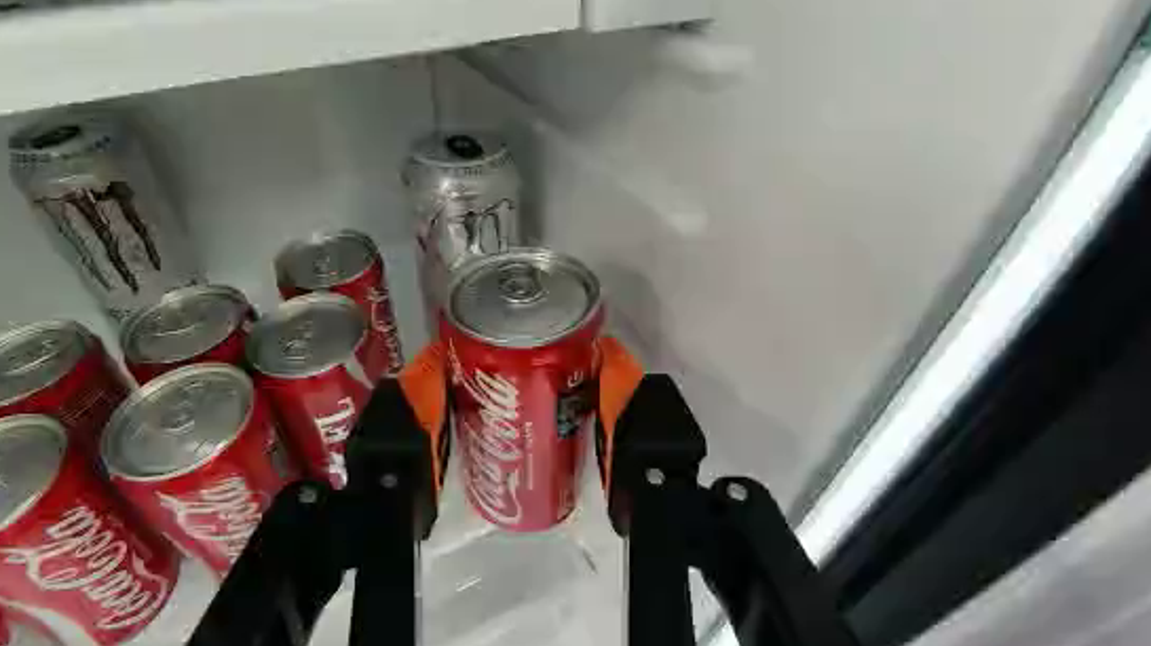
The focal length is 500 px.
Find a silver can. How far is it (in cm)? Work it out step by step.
Position in the image: (461, 197)
Opposite edges: (415, 227), (521, 208)
Size in the image = √((521 − 415)² + (227 − 208)²) = 108 px
Actual size ≈ 5.8 cm
Depth = focal length × actual size ÷ size in the image = 500 × 5.8 ÷ 108 = 26.9 cm
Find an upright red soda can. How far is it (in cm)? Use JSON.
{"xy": [516, 450], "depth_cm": 15.7}
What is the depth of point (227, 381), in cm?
20.6
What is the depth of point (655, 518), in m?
0.116
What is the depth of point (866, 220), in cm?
13.1
